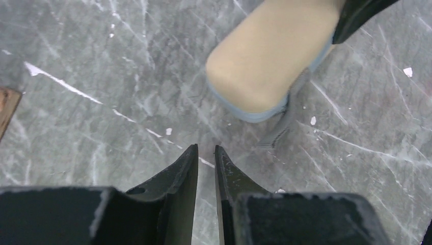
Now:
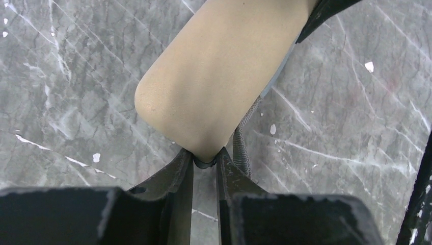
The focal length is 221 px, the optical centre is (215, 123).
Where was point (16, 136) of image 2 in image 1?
[113, 110]
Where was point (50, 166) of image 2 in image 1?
[135, 135]
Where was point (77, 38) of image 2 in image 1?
[161, 39]
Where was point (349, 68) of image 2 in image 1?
[388, 72]
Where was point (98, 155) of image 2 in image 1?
[170, 129]
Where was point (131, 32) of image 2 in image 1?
[202, 35]
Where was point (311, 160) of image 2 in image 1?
[346, 150]
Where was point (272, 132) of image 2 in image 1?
[312, 123]
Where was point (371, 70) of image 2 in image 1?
[410, 75]
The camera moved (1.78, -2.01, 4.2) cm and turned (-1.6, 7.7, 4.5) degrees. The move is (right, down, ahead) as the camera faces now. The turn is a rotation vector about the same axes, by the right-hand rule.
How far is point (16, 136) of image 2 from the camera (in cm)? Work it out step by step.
Same point in image 1: (113, 110)
Lens distortion: small
Corrected for the turn = (113, 110) rotated by (1.6, -7.7, -4.5) degrees = (73, 112)
Parallax in x = 73 - 16 = 57 px
Pixels from centre = 73 - 215 = -142 px
Depth = (focal length * move right - pixels from centre * move ahead) / parallax = (221 * 1.78 - (-142) * 4.2) / 57 = (393.38 - (-596.4)) / 57 = 989.78 / 57 = 17.4 cm
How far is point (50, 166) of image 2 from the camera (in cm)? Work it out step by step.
Same point in image 1: (135, 135)
Lens distortion: small
Corrected for the turn = (135, 135) rotated by (1.6, -7.7, -4.5) degrees = (101, 137)
Parallax in x = 101 - 50 = 51 px
Pixels from centre = 101 - 215 = -114 px
Depth = (focal length * move right - pixels from centre * move ahead) / parallax = (221 * 1.78 - (-114) * 4.2) / 51 = (393.38 - (-478.8)) / 51 = 872.18 / 51 = 17.1 cm
